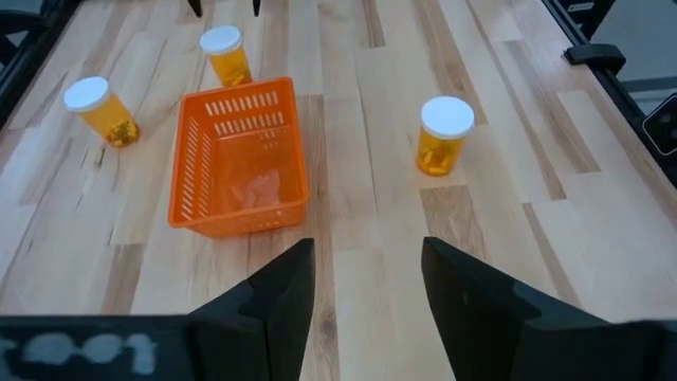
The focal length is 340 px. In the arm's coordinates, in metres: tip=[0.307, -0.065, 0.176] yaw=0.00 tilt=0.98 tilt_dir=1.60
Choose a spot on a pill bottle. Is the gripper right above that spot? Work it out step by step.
Pill bottle: pixel (447, 115)
Where the gripper would land: (366, 362)
Offset right in the picture ≈ 0.076 m
Offset up in the picture ≈ 0.177 m
Picture right, in the arm's axes = (cos(yaw), sin(yaw)) = (cos(0.00), sin(0.00)) = (1.000, 0.000)
Picture up, in the arm's axes = (-sin(yaw), cos(yaw)) = (0.000, 1.000)
Move = offset right × picture right + offset up × picture up = 0.076 × (1.000, 0.000) + 0.177 × (0.000, 1.000) = (0.076, 0.177) m
Goal = tip + move = (0.307, -0.065) + (0.076, 0.177) = (0.383, 0.112) m
Length of the move = √(0.076² + 0.177²) = 0.193 m
Lined up (within 0.02 m)? 0.193 ≥ 0.02, so no
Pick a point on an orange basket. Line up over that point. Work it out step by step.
Orange basket: pixel (238, 181)
Where the gripper would land: (366, 362)
Offset right in the picture ≈ -0.124 m
Offset up in the picture ≈ 0.168 m
Picture right, in the arm's axes = (cos(yaw), sin(yaw)) = (cos(0.00), sin(0.00)) = (1.000, 0.000)
Picture up, in the arm's axes = (-sin(yaw), cos(yaw)) = (0.000, 1.000)
Move = offset right × picture right + offset up × picture up = -0.124 × (1.000, 0.000) + 0.168 × (0.000, 1.000) = (-0.124, 0.168) m
Goal = tip + move = (0.307, -0.065) + (-0.124, 0.168) = (0.183, 0.103) m
Length of the move = √((-0.124)² + 0.168²) = 0.209 m
Lined up to begin with (within 0.02 m)? 0.209 ≥ 0.02, so no
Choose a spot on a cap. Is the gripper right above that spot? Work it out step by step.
Cap: pixel (222, 38)
Where the gripper would land: (366, 362)
Offset right in the picture ≈ -0.145 m
Offset up in the picture ≈ 0.310 m
Picture right, in the arm's axes = (cos(yaw), sin(yaw)) = (cos(0.00), sin(0.00)) = (1.000, 0.000)
Picture up, in the arm's axes = (-sin(yaw), cos(yaw)) = (0.000, 1.000)
Move = offset right × picture right + offset up × picture up = -0.145 × (1.000, 0.000) + 0.310 × (0.000, 1.000) = (-0.145, 0.310) m
Goal = tip + move = (0.307, -0.065) + (-0.145, 0.310) = (0.162, 0.245) m
Length of the move = √((-0.145)² + 0.310²) = 0.342 m
Lined up (within 0.02 m)? 0.342 ≥ 0.02, so no
